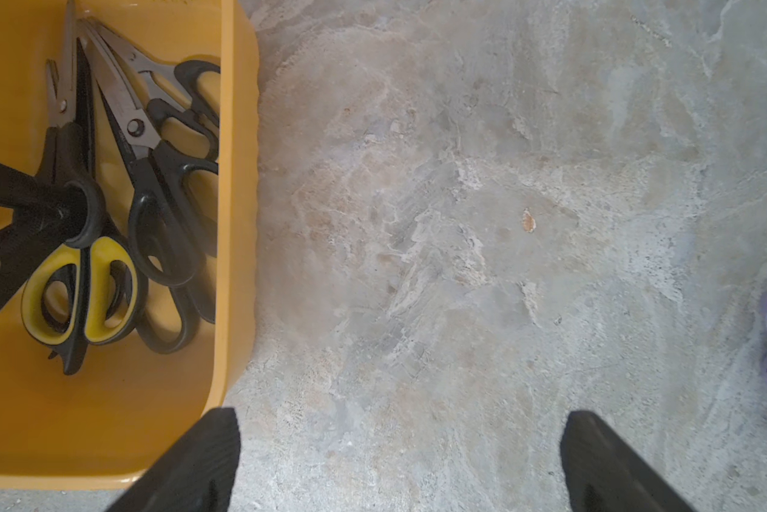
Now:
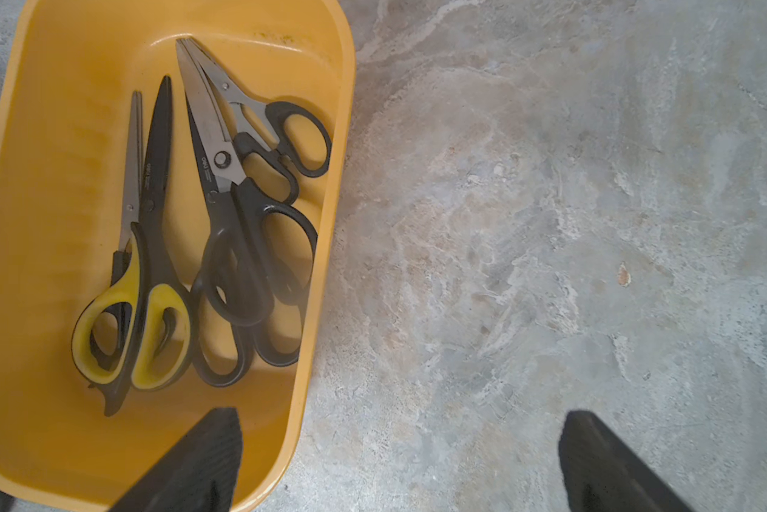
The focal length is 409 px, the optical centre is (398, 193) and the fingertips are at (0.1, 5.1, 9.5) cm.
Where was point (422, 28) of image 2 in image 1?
out of view
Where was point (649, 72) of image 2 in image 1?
[541, 13]
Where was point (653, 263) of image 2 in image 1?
[557, 205]
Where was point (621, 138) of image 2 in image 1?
[516, 83]
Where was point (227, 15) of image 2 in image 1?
out of view
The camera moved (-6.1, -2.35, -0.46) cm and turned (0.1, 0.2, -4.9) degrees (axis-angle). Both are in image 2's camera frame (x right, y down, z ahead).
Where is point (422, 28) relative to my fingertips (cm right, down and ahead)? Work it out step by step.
Match in image 1: out of view, so can't triangulate
Depth by eye: about 25.9 cm
Right of the camera: about 1.5 cm
Down from the camera: about -9.8 cm
Offset = (right, down, depth) - fingertips = (1.5, -9.8, 25.9) - (0.1, 5.1, 9.5) = (1.4, -14.9, 16.4) cm
Between the fingers? no
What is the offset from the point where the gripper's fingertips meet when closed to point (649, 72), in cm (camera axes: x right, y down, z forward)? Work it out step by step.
Match in image 1: (541, 13)
Lens distortion: small
Corrected for the turn = (541, 13) rotated by (-0.1, -0.2, 4.9) degrees = (554, 27)
Parallax in x = 554 - 649 = -95 px
Pixels from centre = 554 - 398 = 156 px
Depth = (focal length * move right - pixels from centre * move ahead) / parallax = (409 * (-6.1) - 156 * (-0.46)) / (-95) = (-2494.9 - (-71.76)) / (-95) = -2423.14 / (-95) = 25.5 cm
Right of the camera: about 15.7 cm
Down from the camera: about -7.1 cm
Offset = (right, down, depth) - fingertips = (15.7, -7.1, 25.5) - (0.1, 5.1, 9.5) = (15.6, -12.2, 16.0) cm
Between the fingers? no
